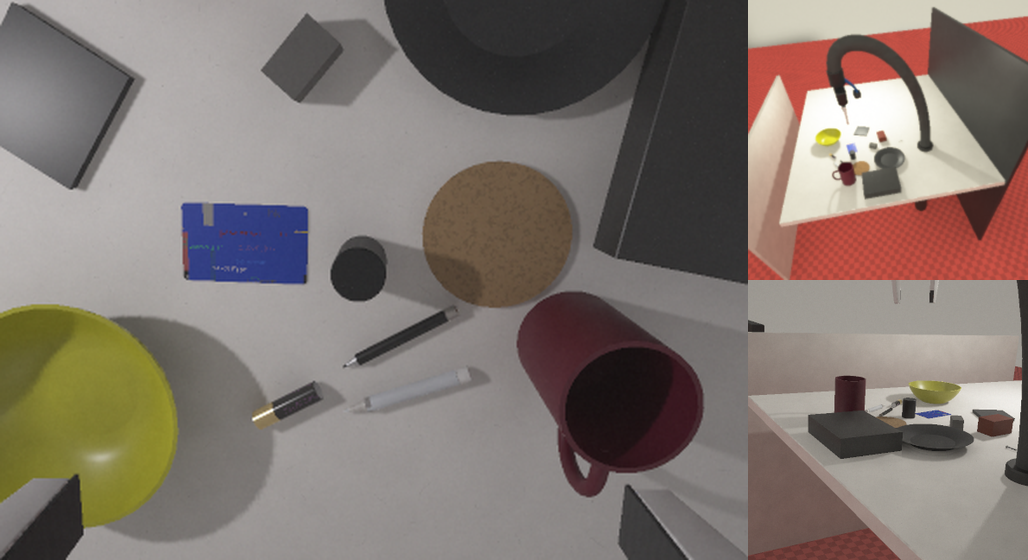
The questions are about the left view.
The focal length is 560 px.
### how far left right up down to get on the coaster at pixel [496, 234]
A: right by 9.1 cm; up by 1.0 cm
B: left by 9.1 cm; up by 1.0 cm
A

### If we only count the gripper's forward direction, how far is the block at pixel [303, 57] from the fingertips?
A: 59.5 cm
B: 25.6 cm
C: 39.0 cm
B

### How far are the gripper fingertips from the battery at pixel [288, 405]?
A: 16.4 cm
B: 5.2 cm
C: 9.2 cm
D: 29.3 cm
D

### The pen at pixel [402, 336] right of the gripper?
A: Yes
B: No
A

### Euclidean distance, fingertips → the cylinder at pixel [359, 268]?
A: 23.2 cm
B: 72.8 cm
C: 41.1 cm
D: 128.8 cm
A

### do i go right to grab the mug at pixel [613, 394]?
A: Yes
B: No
A

